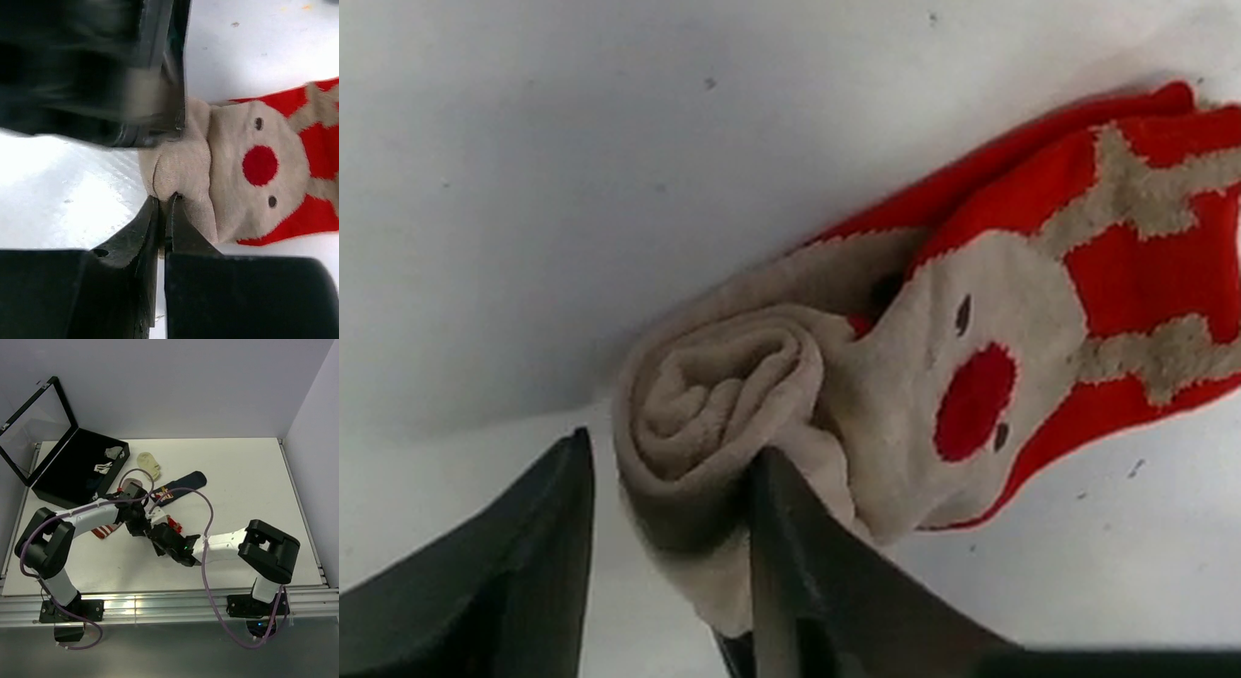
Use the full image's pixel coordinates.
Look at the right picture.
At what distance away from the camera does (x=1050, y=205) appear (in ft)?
0.534

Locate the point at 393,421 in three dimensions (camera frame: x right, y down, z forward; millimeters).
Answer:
(-63, 13, 146)

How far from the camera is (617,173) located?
0.447ft

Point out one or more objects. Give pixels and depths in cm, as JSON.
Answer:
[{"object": "beige sock", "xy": [979, 345], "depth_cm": 16.7}]

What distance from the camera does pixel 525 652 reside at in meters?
0.086

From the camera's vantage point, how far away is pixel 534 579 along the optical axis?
0.090 m

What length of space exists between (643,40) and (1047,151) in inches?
2.84

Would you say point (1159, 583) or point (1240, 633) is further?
point (1240, 633)

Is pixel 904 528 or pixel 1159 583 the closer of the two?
pixel 904 528

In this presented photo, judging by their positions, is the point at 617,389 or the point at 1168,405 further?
the point at 1168,405

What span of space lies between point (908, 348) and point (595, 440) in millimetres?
57

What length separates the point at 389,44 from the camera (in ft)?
0.368

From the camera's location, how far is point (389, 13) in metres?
0.110

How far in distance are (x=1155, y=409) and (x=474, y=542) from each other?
0.142 metres

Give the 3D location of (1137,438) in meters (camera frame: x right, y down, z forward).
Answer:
(0.084, 0.024, 0.238)

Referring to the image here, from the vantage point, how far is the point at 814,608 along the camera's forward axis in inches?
3.26

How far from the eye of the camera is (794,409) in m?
0.148

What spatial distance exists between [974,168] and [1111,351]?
4.8 cm
